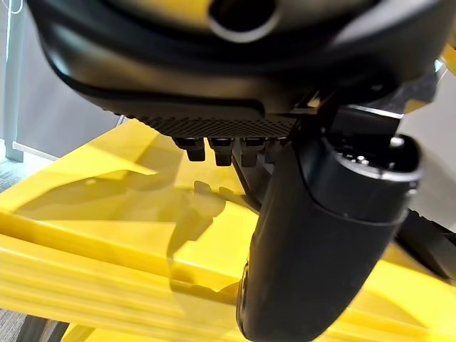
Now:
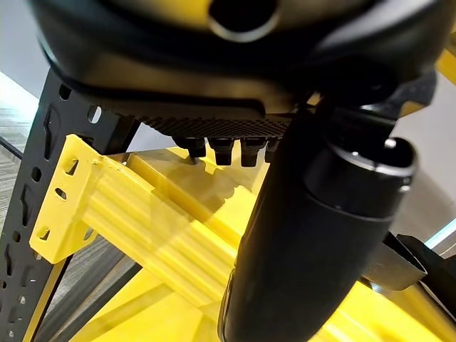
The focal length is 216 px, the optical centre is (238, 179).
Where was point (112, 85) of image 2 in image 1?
on the gripper
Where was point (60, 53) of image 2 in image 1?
on the gripper
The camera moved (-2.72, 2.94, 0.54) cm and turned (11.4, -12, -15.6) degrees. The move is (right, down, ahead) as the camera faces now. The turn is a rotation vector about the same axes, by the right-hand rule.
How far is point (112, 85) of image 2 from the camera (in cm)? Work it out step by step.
Same point in image 1: it moves with the camera, so can't triangulate
Depth ≈ 5.7 cm
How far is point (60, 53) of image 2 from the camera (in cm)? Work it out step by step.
Same point in image 1: it moves with the camera, so can't triangulate
Depth ≈ 5.0 cm
